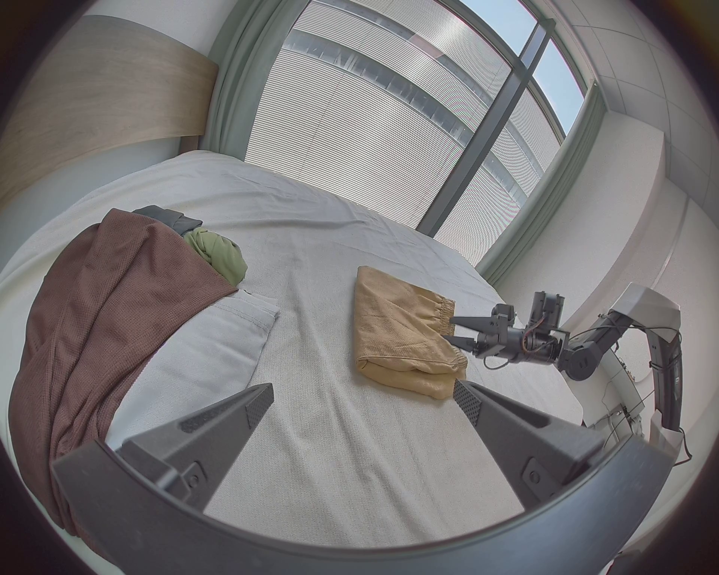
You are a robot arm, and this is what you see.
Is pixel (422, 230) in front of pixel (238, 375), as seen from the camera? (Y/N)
N

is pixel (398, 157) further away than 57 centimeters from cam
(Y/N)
Y

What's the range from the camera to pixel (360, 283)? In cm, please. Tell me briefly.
That's 39.4 centimeters.

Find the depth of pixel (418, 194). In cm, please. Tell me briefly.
Estimated at 129.7 centimeters.

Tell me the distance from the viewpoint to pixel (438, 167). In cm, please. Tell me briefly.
Approximately 119.0 centimeters.

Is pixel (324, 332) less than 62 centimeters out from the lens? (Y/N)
Y

